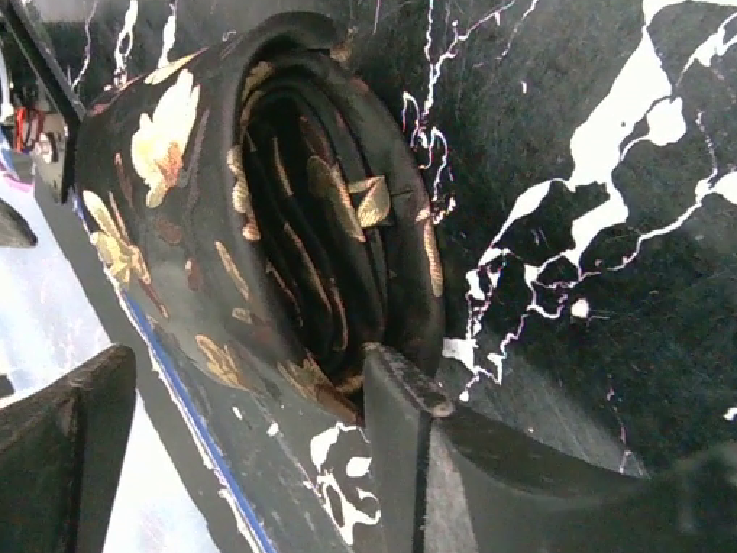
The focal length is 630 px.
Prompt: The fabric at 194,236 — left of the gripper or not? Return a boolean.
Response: true

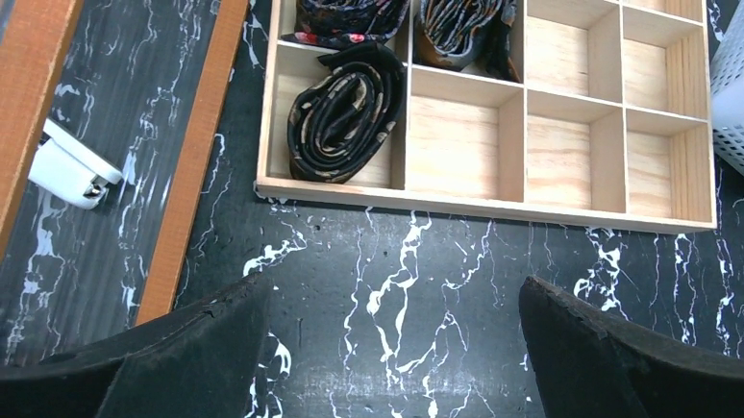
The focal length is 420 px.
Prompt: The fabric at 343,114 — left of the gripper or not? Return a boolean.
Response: true

